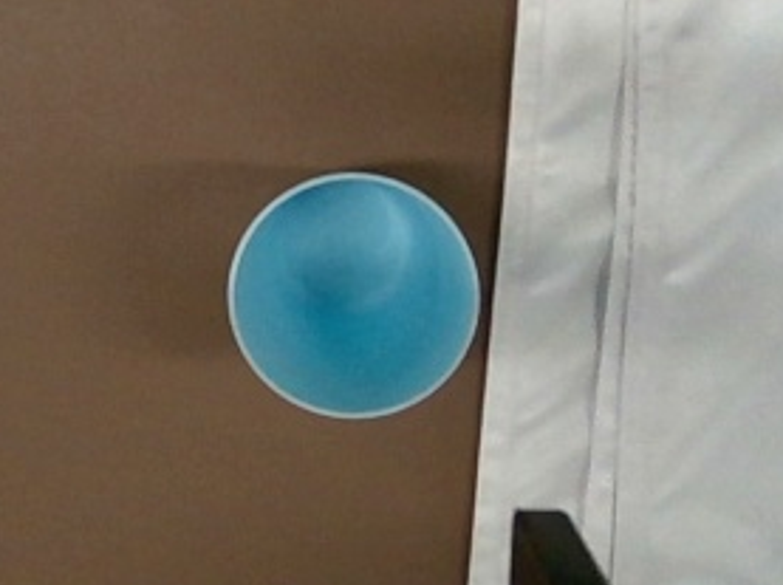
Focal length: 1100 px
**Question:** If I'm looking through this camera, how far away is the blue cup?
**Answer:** About 41.8 cm

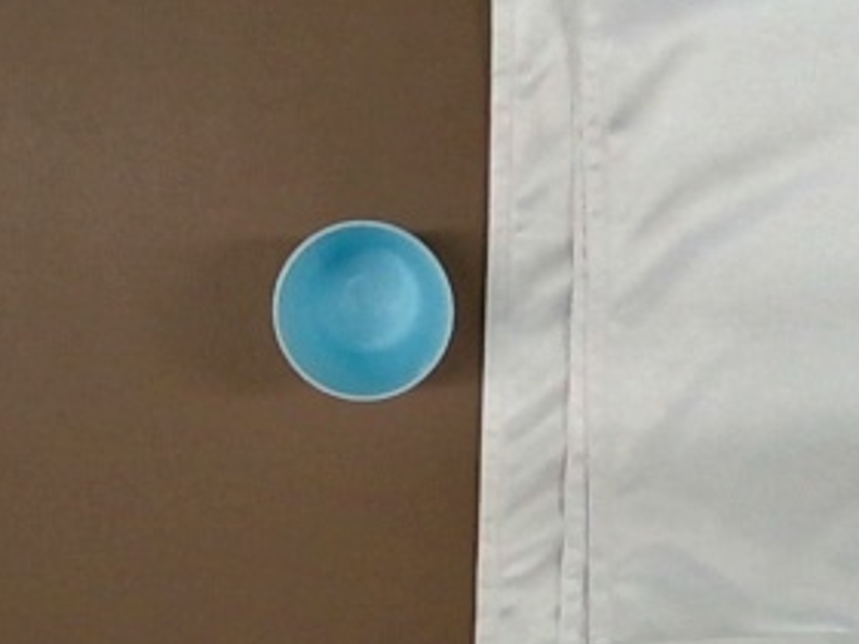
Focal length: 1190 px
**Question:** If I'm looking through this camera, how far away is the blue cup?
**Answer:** About 58.6 cm

